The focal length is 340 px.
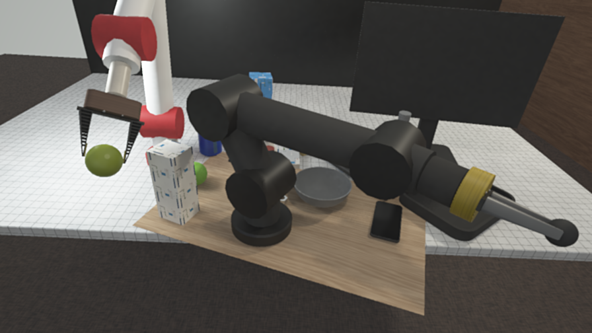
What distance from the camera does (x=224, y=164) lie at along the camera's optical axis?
104.5 centimetres

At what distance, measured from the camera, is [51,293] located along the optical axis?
1.698 metres

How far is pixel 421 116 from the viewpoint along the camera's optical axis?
43.05 inches

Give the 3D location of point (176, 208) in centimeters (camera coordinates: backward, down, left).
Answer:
(-78.3, 9.7, 27.6)

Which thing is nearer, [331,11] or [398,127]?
[398,127]

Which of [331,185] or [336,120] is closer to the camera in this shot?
[336,120]

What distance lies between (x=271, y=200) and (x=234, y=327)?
3.807 ft

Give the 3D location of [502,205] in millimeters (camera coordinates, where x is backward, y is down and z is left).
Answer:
(-492, 57, -299)

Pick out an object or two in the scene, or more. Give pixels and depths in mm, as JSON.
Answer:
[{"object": "phone", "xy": [386, 222], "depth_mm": 843}, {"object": "monitor", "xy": [450, 65], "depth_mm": 1001}, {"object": "box", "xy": [174, 180], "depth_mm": 739}, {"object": "ball", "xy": [567, 233], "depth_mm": 464}]

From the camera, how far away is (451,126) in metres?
1.394

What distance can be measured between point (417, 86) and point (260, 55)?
88.2 cm

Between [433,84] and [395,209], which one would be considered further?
[433,84]

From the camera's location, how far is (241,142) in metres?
0.684

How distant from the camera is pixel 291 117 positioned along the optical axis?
2.068ft

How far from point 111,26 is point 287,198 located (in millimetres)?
565

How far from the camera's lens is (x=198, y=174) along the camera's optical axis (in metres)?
0.911

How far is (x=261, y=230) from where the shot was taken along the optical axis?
2.471 ft

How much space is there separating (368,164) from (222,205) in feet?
1.449
